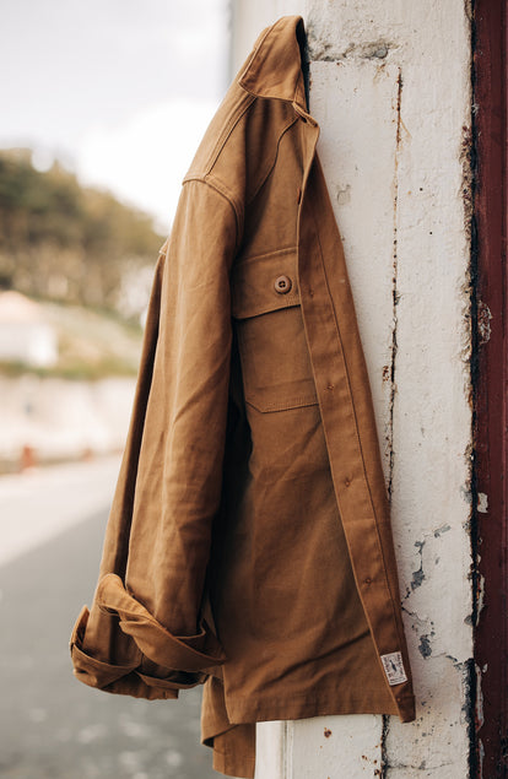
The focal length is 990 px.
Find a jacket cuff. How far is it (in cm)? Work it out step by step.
Pixel: (149, 648)
Opposite edges: (74, 627), (211, 672)
Span in pixels = sqrt((211 - 74)^2 + (672 - 627)^2) = 144 px
Actual span: about 14.3 cm
Distance = focal length * actual span / span in pixels = 990 * 14.3 / 144 = 98.3 cm
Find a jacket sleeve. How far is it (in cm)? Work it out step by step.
Pixel: (169, 471)
Opposite edges: (136, 696), (206, 184)
Span in pixels = sqrt((206 - 136)^2 + (696 - 184)^2) = 517 px
Actual span: about 50.1 cm
Distance = focal length * actual span / span in pixels = 990 * 50.1 / 517 = 95.9 cm
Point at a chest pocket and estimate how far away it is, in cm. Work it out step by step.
Pixel: (271, 333)
Opposite edges: (261, 257), (282, 410)
Span in pixels = sqrt((282 - 261)^2 + (410 - 257)^2) = 154 px
Actual span: about 15.5 cm
Distance = focal length * actual span / span in pixels = 990 * 15.5 / 154 = 99.6 cm
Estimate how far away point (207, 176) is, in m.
0.97
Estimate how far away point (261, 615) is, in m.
0.98
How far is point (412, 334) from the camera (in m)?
1.03
